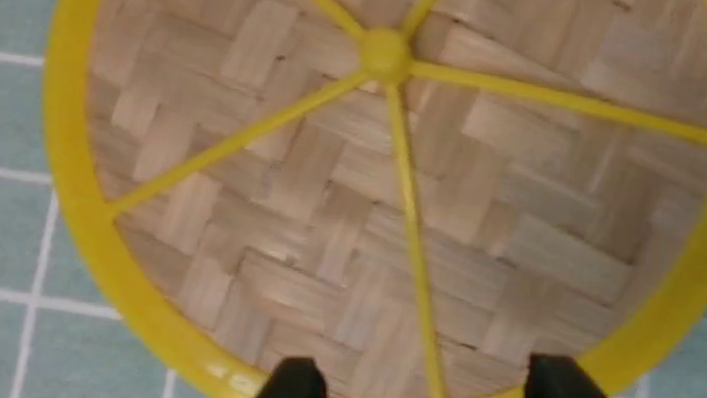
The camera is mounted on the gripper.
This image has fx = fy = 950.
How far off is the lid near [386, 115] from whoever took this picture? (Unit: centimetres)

About 26.0 cm

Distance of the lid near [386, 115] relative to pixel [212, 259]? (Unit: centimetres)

About 6.4 cm

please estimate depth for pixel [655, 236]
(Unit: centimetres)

About 25.8 cm

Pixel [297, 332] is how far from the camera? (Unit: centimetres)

About 26.7 cm

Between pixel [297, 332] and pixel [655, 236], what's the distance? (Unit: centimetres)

About 10.2 cm

